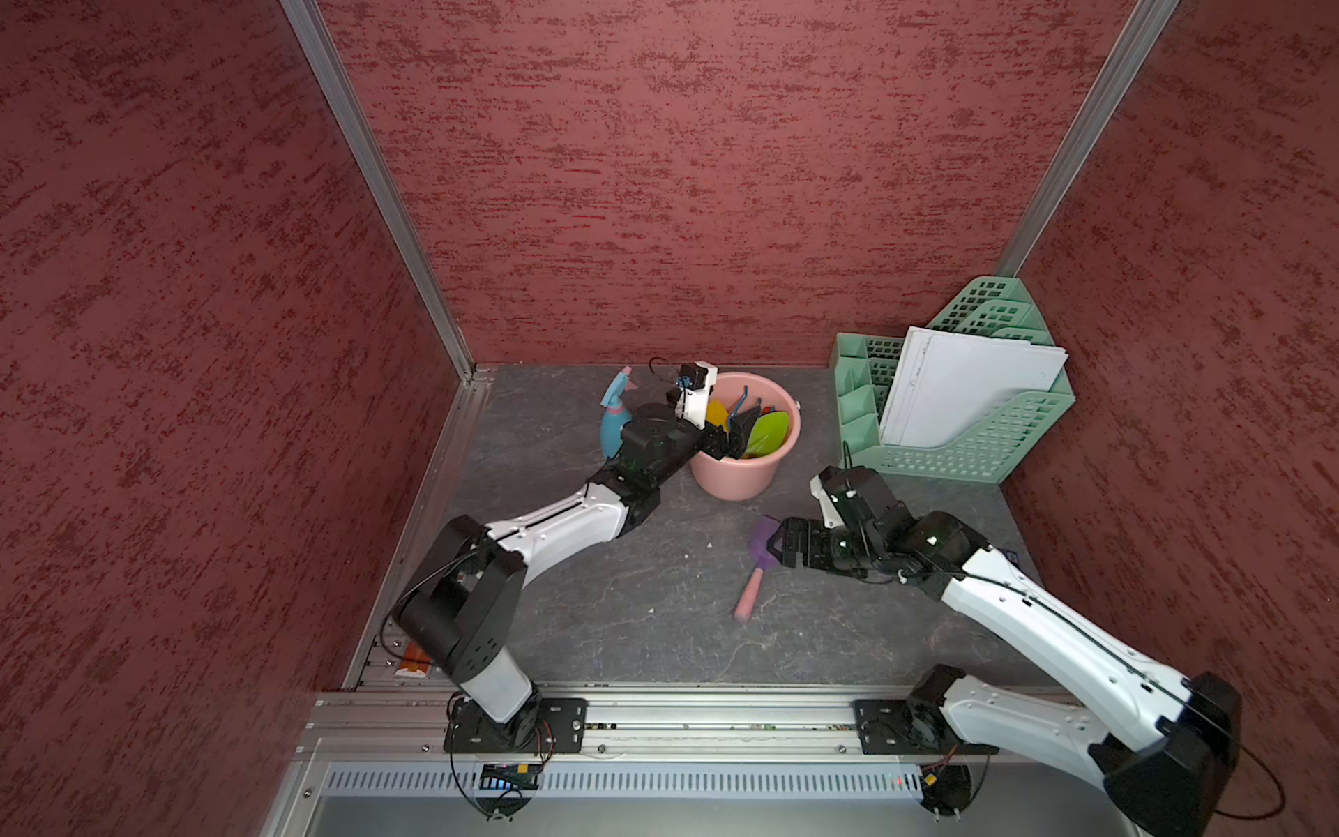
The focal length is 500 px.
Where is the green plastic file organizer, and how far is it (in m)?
(994, 434), 0.928 m
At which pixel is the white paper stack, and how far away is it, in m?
(938, 377), 0.928 m
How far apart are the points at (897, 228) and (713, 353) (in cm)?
47.9
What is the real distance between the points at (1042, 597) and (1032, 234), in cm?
78.9
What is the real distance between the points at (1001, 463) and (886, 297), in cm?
41.4
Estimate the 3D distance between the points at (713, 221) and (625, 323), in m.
0.323
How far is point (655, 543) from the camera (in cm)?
94.8
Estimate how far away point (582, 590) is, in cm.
89.0
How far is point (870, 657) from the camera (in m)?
0.826
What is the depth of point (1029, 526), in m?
0.983
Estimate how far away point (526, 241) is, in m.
1.004
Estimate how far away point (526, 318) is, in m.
1.158
